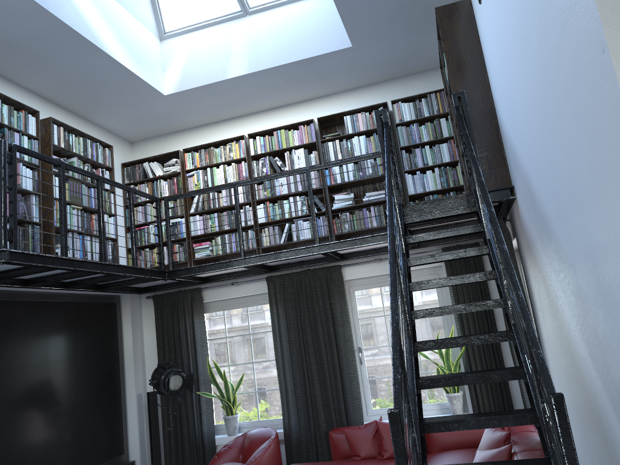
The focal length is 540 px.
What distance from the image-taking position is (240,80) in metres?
6.09

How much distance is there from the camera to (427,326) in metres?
6.10

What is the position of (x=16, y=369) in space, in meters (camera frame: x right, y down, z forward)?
(-2.74, 1.47, 5.00)

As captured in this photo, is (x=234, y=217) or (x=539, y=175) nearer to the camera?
(x=539, y=175)

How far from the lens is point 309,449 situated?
19.7 ft

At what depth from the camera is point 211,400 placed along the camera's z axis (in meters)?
6.42

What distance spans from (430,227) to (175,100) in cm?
334

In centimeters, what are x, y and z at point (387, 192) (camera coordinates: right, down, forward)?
(50, -12, 343)

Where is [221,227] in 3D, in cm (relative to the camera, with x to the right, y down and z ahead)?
(-109, 20, 656)

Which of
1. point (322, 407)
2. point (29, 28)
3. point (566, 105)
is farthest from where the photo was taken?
point (322, 407)

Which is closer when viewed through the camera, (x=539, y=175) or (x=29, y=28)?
(x=539, y=175)

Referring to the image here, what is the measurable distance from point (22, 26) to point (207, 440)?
187 inches

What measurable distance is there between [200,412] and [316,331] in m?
1.72

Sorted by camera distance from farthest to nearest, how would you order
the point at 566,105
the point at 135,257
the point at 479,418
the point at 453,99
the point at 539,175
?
the point at 135,257 > the point at 453,99 > the point at 539,175 > the point at 479,418 > the point at 566,105

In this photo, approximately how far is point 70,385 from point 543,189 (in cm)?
506

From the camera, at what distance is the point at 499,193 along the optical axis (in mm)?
4008

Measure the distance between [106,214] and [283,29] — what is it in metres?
2.89

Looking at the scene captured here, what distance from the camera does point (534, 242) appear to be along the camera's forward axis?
3.51 meters

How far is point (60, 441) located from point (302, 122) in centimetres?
430

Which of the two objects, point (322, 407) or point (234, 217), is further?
point (234, 217)

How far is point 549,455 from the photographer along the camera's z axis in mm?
2207

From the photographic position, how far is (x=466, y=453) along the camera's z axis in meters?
4.95

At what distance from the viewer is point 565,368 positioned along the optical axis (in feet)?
10.8
